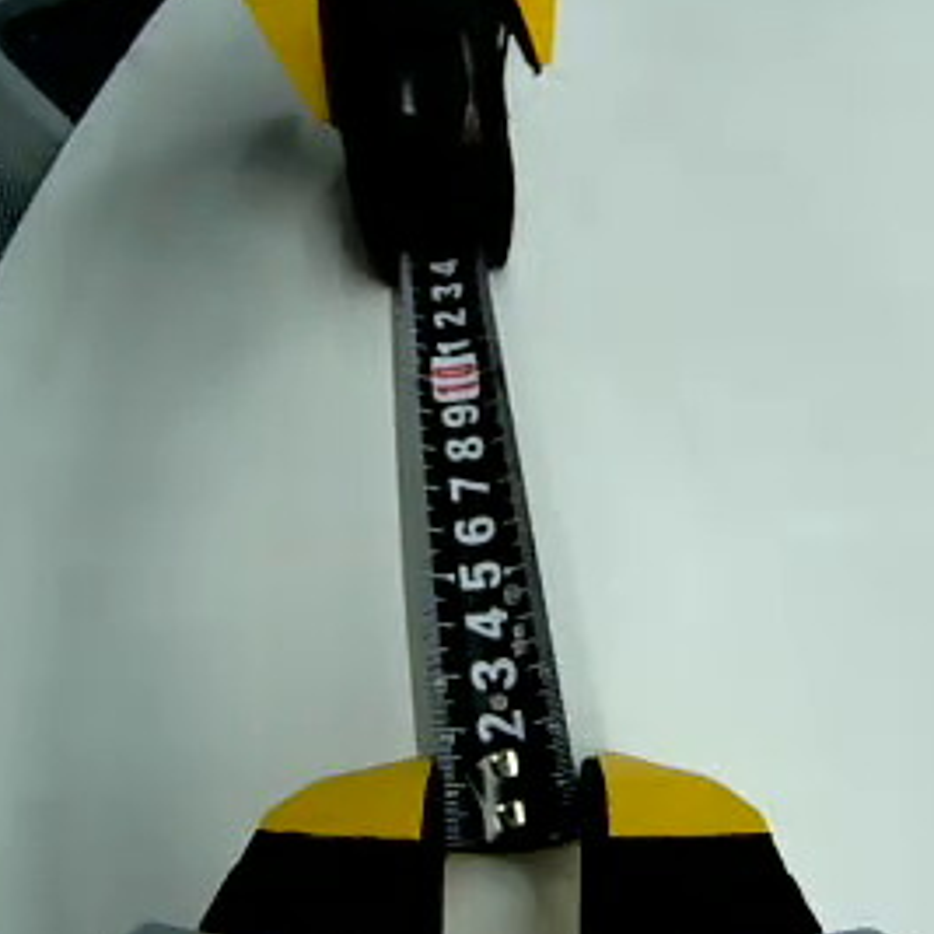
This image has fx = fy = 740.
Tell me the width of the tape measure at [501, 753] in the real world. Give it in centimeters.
2.3 centimeters.
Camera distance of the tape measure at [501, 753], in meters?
0.116 meters.
